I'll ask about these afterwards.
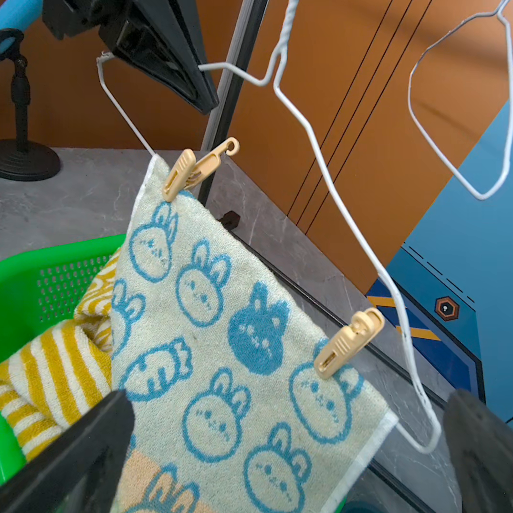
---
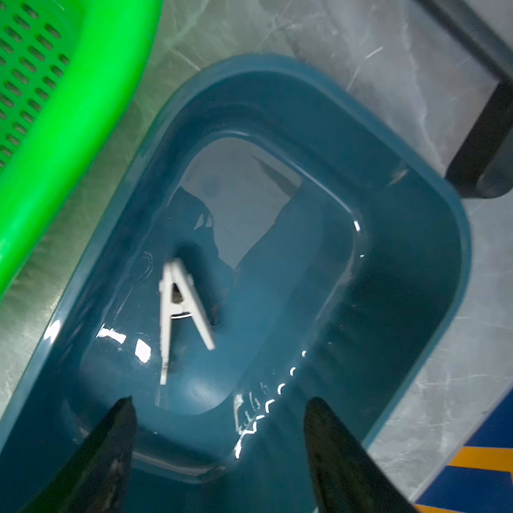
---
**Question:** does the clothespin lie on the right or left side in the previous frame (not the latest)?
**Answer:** Right.

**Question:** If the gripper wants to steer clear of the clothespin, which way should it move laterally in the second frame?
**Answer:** Right.

